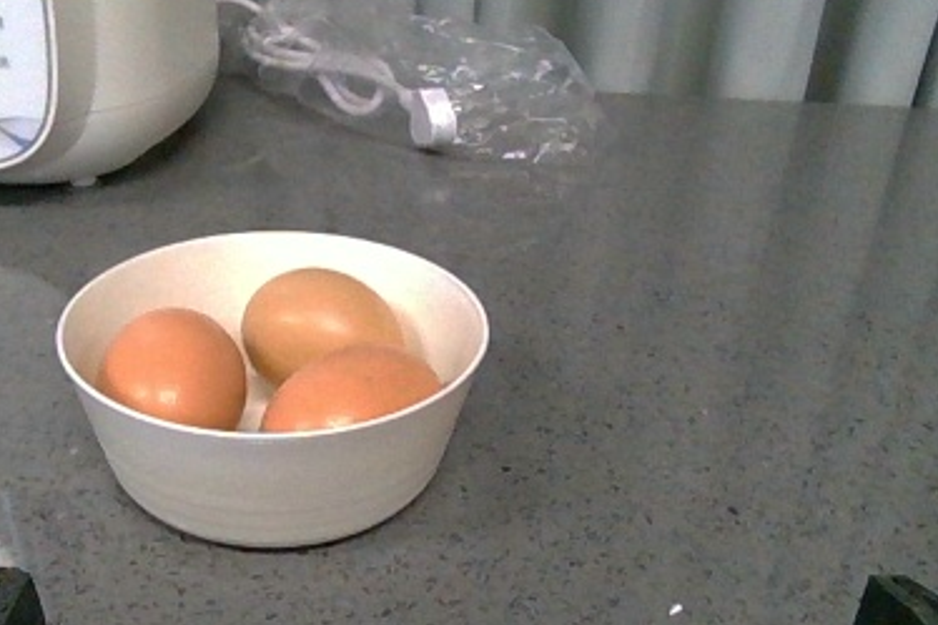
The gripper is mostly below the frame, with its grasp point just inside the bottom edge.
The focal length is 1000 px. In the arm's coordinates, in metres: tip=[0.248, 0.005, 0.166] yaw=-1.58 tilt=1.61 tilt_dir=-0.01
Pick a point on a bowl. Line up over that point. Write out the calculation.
Bowl: at (269, 443)
Going straight down, the gripper lands: below the image
Gap right in the image ≈ -0.028 m
Gap up in the image ≈ 0.121 m
Image right, in the arm's axes = (cos(yaw), sin(yaw)) = (cos(-1.58), sin(-1.58)) = (-0.009, -1.000)
Image up, in the arm's axes = (-sin(yaw), cos(yaw)) = (1.000, -0.009)
Move = gap right × image right + gap up × image up = -0.028 × (-0.009, -1.000) + 0.121 × (1.000, -0.009) = (0.121, 0.027) m
New position = tip + move = (0.248, 0.005) + (0.121, 0.027) = (0.369, 0.032) m
Distance to move = √(0.121² + 0.027²) = 0.124 m
Lined up before moving (within 0.02 m)? 0.124 ≥ 0.02, so no
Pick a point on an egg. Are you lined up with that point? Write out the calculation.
Egg: at (174, 367)
Going straight down, the gripper lands: below the image
Gap right in the image ≈ -0.059 m
Gap up in the image ≈ 0.165 m
Image right, in the arm's axes = (cos(yaw), sin(yaw)) = (cos(-1.58), sin(-1.58)) = (-0.009, -1.000)
Image up, in the arm's axes = (-sin(yaw), cos(yaw)) = (1.000, -0.009)
Move = gap right × image right + gap up × image up = -0.059 × (-0.009, -1.000) + 0.165 × (1.000, -0.009) = (0.166, 0.058) m
New position = tip + move = (0.248, 0.005) + (0.166, 0.058) = (0.414, 0.063) m
Distance to move = √(0.166² + 0.058²) = 0.176 m
Lined up (within 0.02 m)? 0.176 ≥ 0.02, so no
